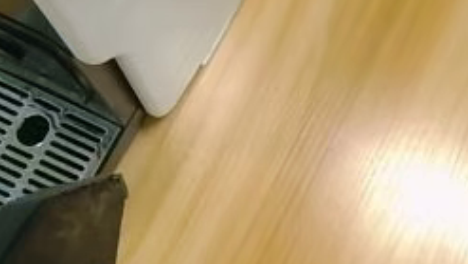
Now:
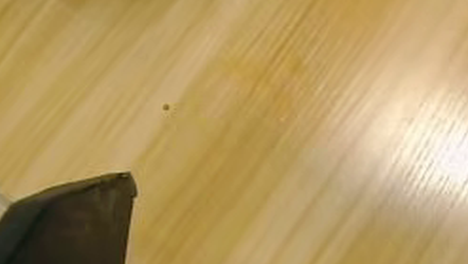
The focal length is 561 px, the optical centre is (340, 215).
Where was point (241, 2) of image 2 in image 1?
[213, 228]
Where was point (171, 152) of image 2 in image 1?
out of view
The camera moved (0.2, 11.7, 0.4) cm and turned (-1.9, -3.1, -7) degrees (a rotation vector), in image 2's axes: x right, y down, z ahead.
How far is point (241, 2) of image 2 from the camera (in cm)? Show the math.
Same point in image 1: (213, 228)
Lens distortion: small
With the camera's turn undone = (213, 228) rotated by (1.9, 3.1, 7) degrees = (245, 196)
Disparity in y = 196 − 2 = 194 px
Pixels from centre = 196 − 215 = -19 px
Depth = (focal length × move down − pixels from centre × move ahead) / disparity = (561 × 11.7 − (-19) × 0.4) / 194 = (6563.7 − (-7.6)) / 194 = 6571.3 / 194 = 33.9 cm
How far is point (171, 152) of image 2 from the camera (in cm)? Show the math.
Same point in image 1: out of view, so can't triangulate
Depth by eye ≈ 32.7 cm
